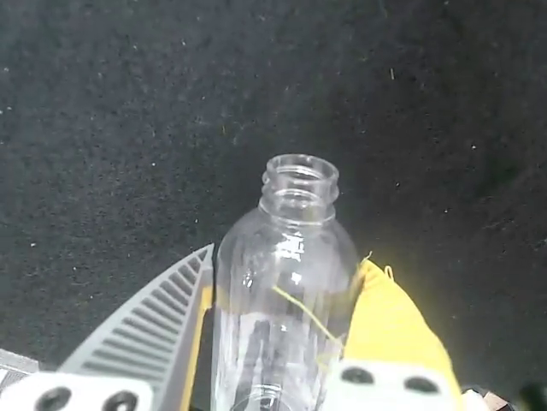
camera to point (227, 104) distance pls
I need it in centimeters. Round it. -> 13 cm
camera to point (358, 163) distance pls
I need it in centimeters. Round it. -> 14 cm
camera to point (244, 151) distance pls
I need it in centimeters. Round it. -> 14 cm
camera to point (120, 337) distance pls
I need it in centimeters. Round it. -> 9 cm
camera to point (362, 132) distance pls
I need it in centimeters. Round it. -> 14 cm
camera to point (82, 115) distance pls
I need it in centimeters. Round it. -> 13 cm
